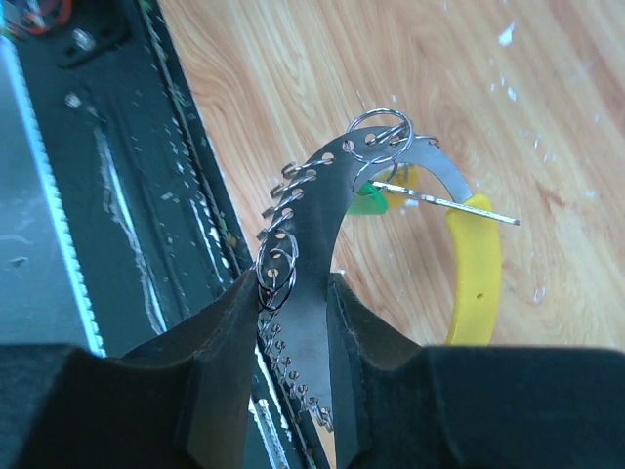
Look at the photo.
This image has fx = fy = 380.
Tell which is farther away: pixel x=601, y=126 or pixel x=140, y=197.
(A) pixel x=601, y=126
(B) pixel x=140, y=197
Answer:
B
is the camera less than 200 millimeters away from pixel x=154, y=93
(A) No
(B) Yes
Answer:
A
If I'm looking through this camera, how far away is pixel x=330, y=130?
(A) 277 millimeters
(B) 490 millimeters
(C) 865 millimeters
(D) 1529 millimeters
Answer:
A
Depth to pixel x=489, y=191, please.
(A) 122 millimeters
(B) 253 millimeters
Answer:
B
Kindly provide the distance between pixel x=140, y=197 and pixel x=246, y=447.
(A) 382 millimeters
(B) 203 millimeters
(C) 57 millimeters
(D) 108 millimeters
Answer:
B
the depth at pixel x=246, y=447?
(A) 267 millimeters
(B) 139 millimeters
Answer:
A
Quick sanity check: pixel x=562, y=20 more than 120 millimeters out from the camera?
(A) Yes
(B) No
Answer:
A
